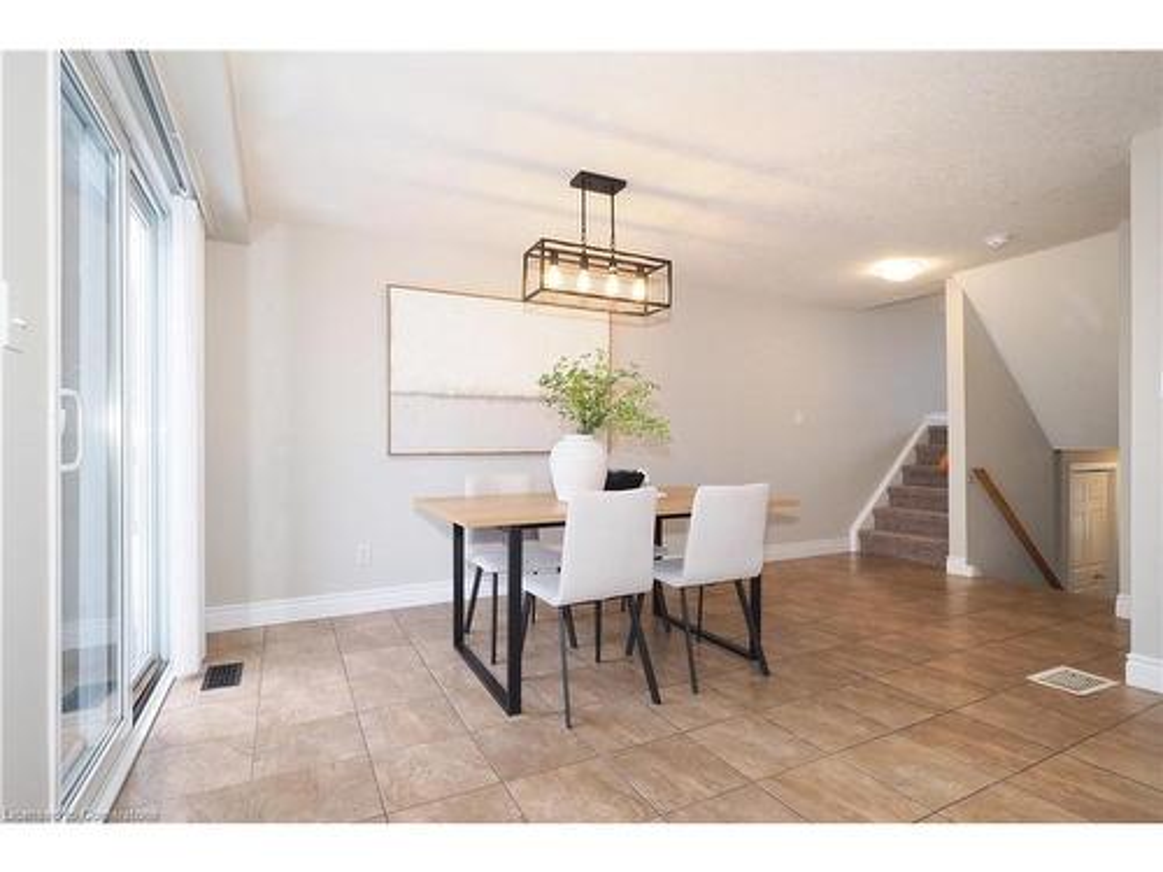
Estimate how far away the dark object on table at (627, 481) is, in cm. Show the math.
Edges: (605, 479), (645, 479)
True size ≈ 21.0 cm
Size in pixels = 645 - 605 = 40 px
Focal length ≈ 580 px
Distance = focal length · true size / size in pixels = 580 · 21.0 / 40 = 304.5 cm
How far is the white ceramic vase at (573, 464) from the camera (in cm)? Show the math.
Edges: (566, 434), (566, 502)
True size ≈ 33.3 cm
Size in pixels = 502 - 434 = 68 px
Distance = focal length · true size / size in pixels = 580 · 33.3 / 68 = 284.0 cm
